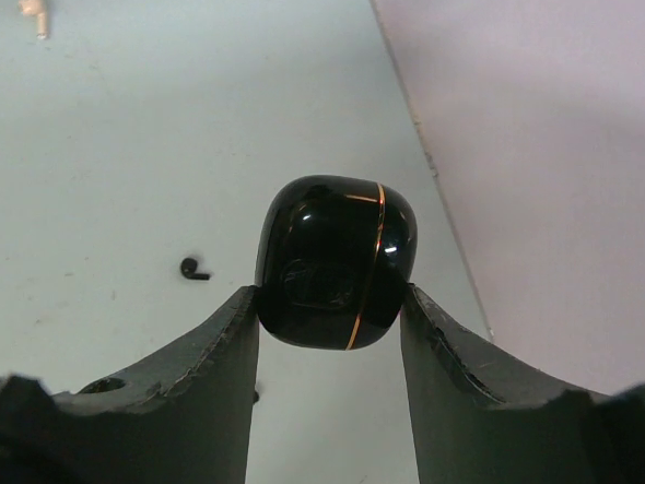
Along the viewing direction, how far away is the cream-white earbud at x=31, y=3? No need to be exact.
roughly 362 mm
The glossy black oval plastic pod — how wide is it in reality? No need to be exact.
roughly 42 mm
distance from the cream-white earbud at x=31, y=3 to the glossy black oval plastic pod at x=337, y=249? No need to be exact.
roughly 384 mm
